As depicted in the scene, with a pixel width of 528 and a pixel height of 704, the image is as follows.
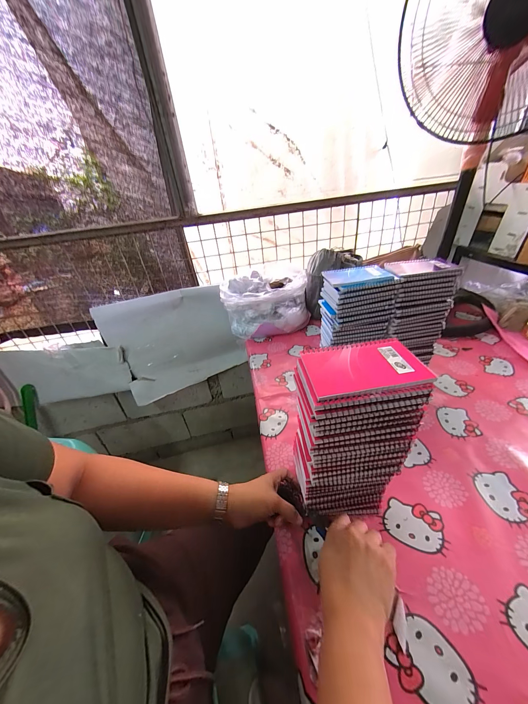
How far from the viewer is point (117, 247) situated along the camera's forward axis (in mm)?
849

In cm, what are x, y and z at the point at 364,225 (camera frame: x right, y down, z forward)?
(39.8, -49.7, 97.7)

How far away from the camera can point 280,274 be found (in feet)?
3.049

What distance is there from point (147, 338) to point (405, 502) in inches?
37.60

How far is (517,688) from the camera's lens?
26.7cm

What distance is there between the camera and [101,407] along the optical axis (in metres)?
1.098

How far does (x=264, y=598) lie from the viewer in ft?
2.800

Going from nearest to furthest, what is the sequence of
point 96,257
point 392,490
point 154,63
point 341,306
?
point 392,490, point 341,306, point 154,63, point 96,257

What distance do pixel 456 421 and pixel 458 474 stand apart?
0.130 m

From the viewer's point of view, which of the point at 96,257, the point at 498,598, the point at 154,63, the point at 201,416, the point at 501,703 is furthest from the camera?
the point at 201,416

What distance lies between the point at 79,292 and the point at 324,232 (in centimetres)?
93.7

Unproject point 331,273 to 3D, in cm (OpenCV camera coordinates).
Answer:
(15.7, -18.2, 57.7)

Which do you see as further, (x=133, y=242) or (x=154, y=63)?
(x=133, y=242)

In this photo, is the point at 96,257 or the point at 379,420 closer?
the point at 379,420

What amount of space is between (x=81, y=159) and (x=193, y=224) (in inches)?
15.18

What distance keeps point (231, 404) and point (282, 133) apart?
144.6 centimetres

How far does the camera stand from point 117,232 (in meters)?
0.819

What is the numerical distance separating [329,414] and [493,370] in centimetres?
66.7

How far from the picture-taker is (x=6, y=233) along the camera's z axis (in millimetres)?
759

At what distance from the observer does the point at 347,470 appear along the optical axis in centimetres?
34.0

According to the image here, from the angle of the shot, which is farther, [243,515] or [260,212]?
[260,212]

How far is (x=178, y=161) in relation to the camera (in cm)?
69.5

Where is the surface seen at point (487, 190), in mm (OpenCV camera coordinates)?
(785, -567, 870)
